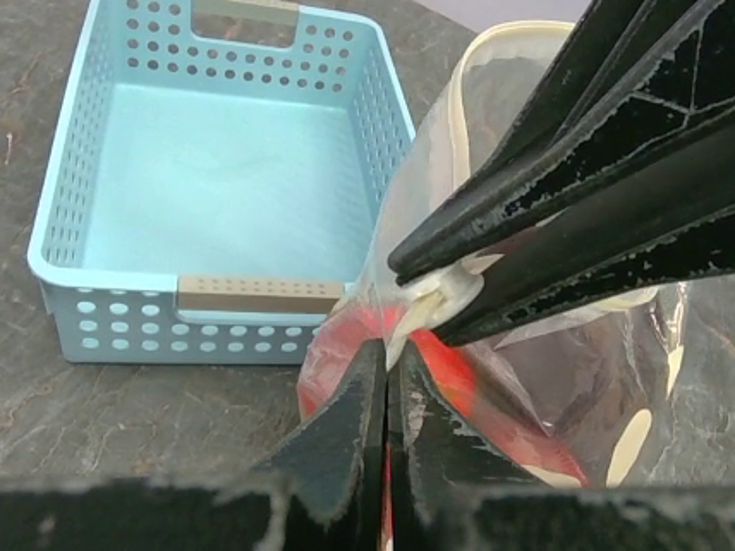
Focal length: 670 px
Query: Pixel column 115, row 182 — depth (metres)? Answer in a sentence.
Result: Measured from the camera, pixel column 115, row 182 is 0.458 meters away.
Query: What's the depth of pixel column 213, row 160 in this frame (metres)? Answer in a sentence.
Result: The depth at pixel column 213, row 160 is 0.498 meters.
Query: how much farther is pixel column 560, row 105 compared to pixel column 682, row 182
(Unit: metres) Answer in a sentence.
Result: Compared with pixel column 682, row 182, pixel column 560, row 105 is farther from the lens by 0.033 meters.
